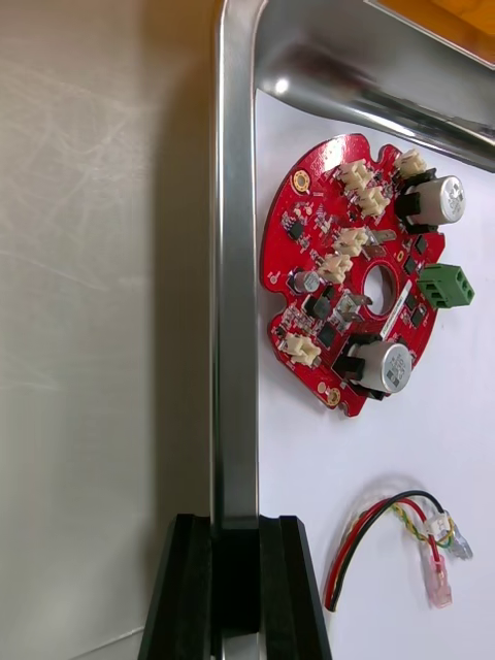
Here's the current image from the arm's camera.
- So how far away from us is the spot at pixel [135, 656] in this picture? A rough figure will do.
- Around 109mm.
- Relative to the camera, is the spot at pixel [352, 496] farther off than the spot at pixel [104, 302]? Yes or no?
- Yes.
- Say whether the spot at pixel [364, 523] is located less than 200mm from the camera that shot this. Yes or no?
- Yes.
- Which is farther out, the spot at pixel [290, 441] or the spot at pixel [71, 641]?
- The spot at pixel [290, 441].
